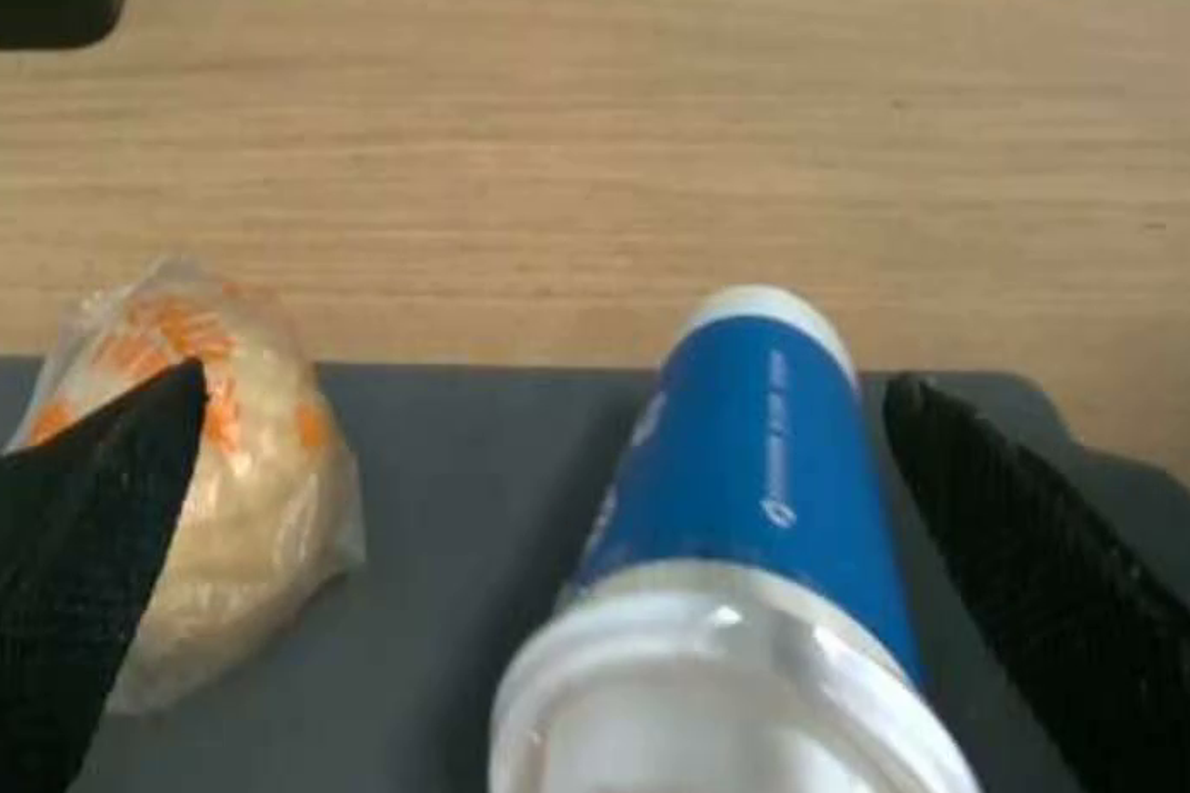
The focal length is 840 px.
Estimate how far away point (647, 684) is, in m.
0.138
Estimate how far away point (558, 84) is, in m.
0.381
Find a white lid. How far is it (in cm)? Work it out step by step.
Position in the image: (705, 757)
Edges: (491, 755), (958, 752)
Apparent size = √((958 - 491)² + (755 - 752)²) = 467 px
Actual size ≈ 7.8 cm
Depth = focal length × actual size / apparent size = 840 × 7.8 / 467 = 14.0 cm
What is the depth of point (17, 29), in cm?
36.7
